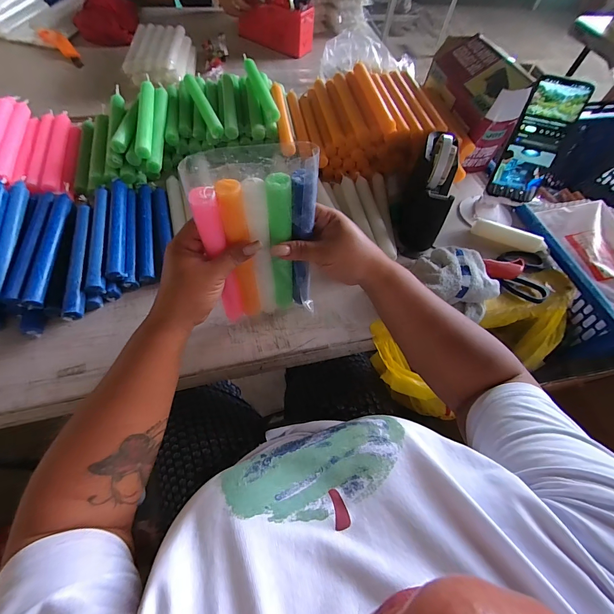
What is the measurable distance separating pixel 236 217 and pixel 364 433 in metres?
0.228

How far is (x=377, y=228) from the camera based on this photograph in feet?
1.661

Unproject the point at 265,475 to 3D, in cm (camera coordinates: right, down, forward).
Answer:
(-3.4, 13.8, 26.2)

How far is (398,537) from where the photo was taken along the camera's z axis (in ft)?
0.665

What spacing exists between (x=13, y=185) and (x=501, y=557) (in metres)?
0.706

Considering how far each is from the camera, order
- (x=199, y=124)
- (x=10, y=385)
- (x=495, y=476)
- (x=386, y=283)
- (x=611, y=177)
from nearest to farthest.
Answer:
(x=495, y=476) → (x=386, y=283) → (x=10, y=385) → (x=199, y=124) → (x=611, y=177)

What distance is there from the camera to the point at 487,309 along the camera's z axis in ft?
1.588

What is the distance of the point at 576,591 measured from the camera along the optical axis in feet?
0.526

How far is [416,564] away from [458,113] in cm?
70.1

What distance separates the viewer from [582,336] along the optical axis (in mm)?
546

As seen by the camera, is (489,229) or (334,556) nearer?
(334,556)

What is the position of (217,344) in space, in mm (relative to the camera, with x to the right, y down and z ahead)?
(-120, 51, 428)

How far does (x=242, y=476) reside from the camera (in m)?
0.264

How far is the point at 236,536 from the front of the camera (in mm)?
213

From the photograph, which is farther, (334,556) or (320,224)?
(320,224)

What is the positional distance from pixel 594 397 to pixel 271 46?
1.285m

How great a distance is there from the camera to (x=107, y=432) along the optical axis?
0.273 meters

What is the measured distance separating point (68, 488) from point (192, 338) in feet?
0.676

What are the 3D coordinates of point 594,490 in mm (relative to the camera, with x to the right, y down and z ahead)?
(181, 116, 201)

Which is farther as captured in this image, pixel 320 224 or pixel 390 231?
pixel 390 231

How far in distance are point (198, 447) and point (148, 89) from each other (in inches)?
24.92

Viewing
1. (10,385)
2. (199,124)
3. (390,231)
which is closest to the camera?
(10,385)

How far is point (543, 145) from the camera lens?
1.568 ft
